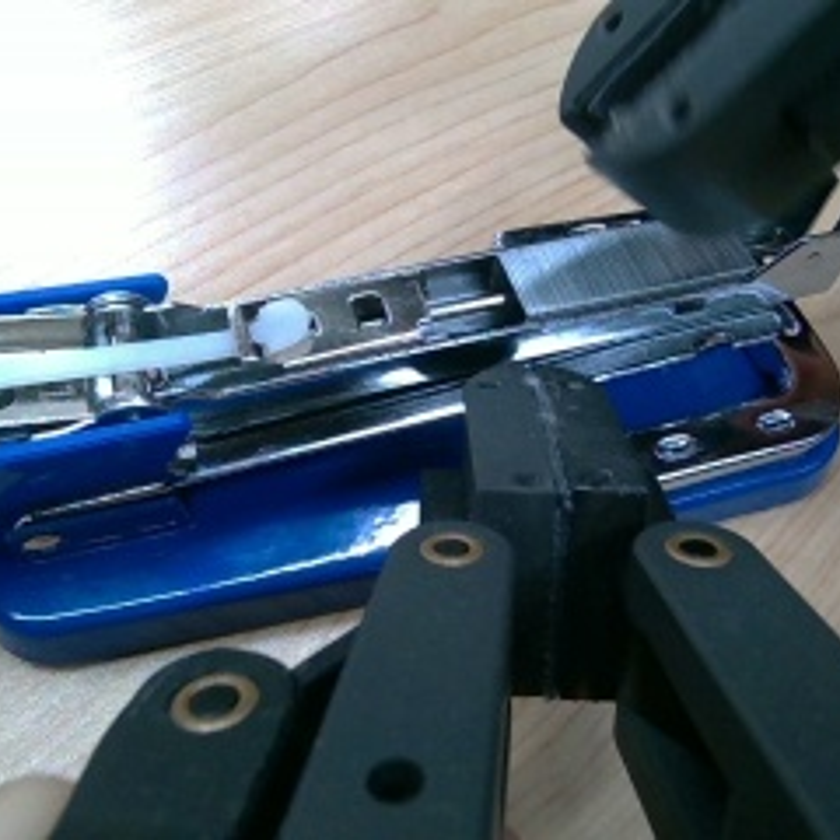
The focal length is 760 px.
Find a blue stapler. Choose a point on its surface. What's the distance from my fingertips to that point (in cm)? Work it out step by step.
Where the fingertips would meet: pixel (520, 463), depth ≈ 11.2 cm
Blue stapler: pixel (187, 449), depth ≈ 9.8 cm
Forward = object depth - fingertip depth = 9.8 - 11.2 = -1.4 cm
Right of the fingertips ≈ -4.4 cm
Down from the fingertips ≈ -0.3 cm
Straight-line distance = √(forward² + right² + down²) = √((-1.4)² + (-4.4)² + (-0.3)²) = 4.6 cm
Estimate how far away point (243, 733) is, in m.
0.040
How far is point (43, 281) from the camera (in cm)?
13.9
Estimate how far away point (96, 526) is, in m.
0.097
